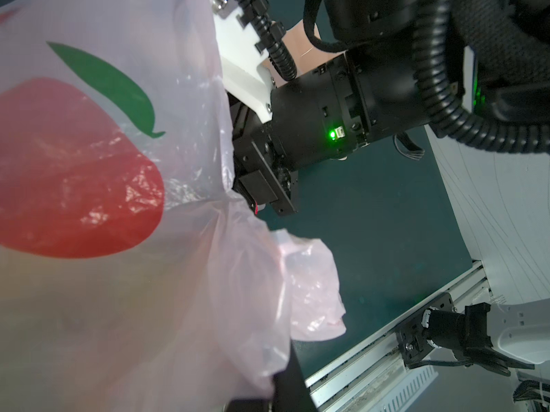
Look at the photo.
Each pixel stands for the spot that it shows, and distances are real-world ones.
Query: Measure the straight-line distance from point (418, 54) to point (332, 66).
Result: About 5.3 centimeters.
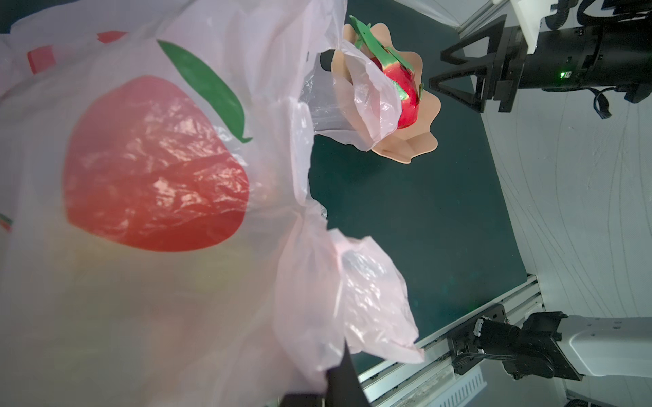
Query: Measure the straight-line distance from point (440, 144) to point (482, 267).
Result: About 27.8 centimeters.
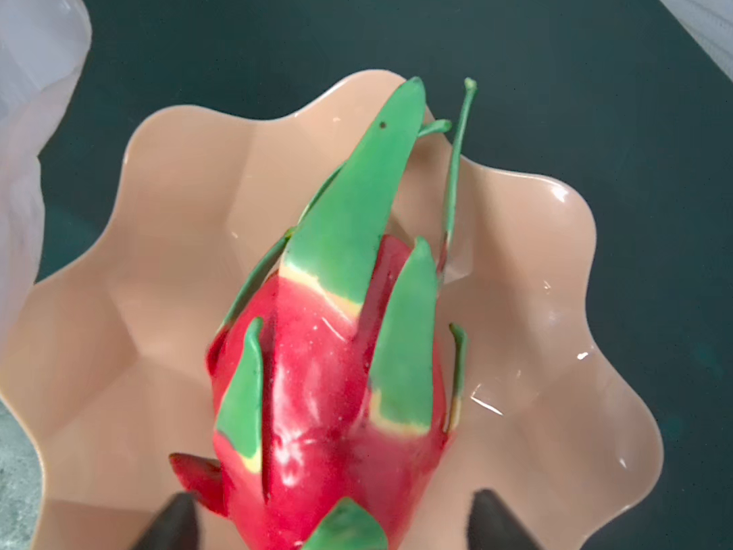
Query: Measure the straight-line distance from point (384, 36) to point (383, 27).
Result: About 0.6 centimeters.
